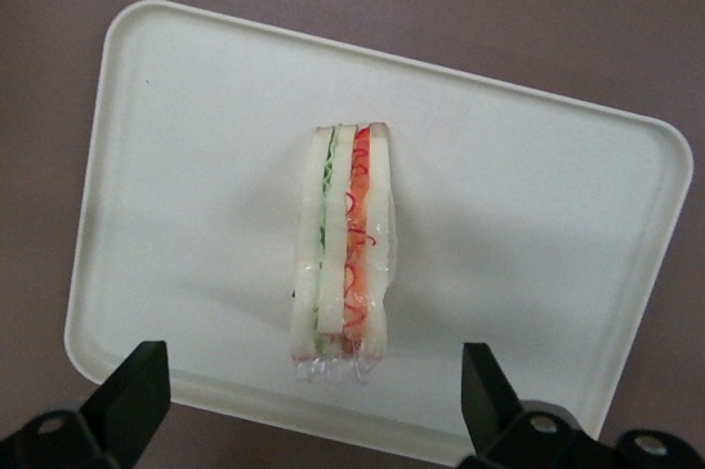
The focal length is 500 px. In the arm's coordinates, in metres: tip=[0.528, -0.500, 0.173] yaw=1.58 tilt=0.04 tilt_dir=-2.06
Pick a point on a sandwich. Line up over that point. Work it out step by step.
Sandwich: at (344, 259)
Where the gripper would land: (337, 269)
Offset right in the picture ≈ 0.003 m
Offset up in the picture ≈ 0.003 m
Picture right, in the arm's axes = (cos(yaw), sin(yaw)) = (cos(1.58), sin(1.58)) = (-0.009, 1.000)
Picture up, in the arm's axes = (-sin(yaw), cos(yaw)) = (-1.000, -0.009)
Move = offset right * picture right + offset up * picture up = 0.003 * (-0.009, 1.000) + 0.003 * (-1.000, -0.009) = (-0.003, 0.003) m
New position = tip + move = (0.528, -0.500) + (-0.003, 0.003) = (0.525, -0.497) m
Distance to move = sqrt((-0.003)^2 + 0.003^2) = 0.004 m
Lined up before the move (within 0.02 m)? 0.004 < 0.02, so yes
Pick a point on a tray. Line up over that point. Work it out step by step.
Tray: at (534, 223)
Where the gripper would land: (337, 269)
Offset right in the picture ≈ 0.125 m
Offset up in the picture ≈ 0.003 m
Picture right, in the arm's axes = (cos(yaw), sin(yaw)) = (cos(1.58), sin(1.58)) = (-0.009, 1.000)
Picture up, in the arm's axes = (-sin(yaw), cos(yaw)) = (-1.000, -0.009)
Move = offset right * picture right + offset up * picture up = 0.125 * (-0.009, 1.000) + 0.003 * (-1.000, -0.009) = (-0.004, 0.125) m
New position = tip + move = (0.528, -0.500) + (-0.004, 0.125) = (0.524, -0.375) m
Distance to move = sqrt((-0.004)^2 + 0.125^2) = 0.125 m
Lined up before the move (within 0.02 m)? 0.125 >= 0.02, so no
